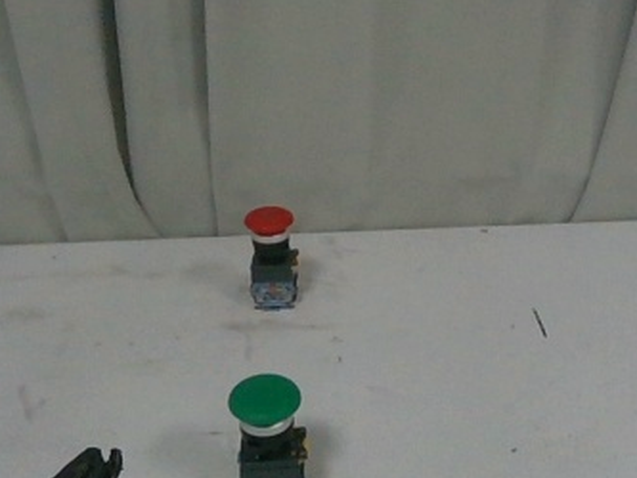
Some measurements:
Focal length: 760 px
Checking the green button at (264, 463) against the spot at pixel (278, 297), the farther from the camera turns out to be the spot at pixel (278, 297).
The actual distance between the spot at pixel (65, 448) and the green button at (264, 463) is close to 0.15 metres.
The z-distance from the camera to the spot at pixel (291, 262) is 0.59 metres.
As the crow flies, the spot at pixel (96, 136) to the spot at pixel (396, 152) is 0.25 metres.
